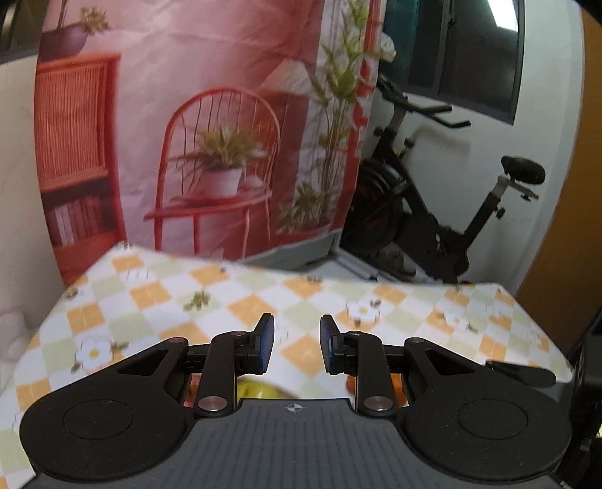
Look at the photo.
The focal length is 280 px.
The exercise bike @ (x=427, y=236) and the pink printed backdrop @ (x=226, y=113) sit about 37.8 inches from each other.
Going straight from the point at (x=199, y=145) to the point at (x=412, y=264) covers 46.7 inches.
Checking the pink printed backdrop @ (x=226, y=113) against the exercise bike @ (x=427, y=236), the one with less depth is the pink printed backdrop.
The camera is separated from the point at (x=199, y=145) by 27.9 inches.
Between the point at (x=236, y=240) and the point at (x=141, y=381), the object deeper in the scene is the point at (x=236, y=240).
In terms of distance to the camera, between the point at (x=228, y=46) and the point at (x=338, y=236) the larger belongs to the point at (x=338, y=236).
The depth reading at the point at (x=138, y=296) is 14.8 inches.
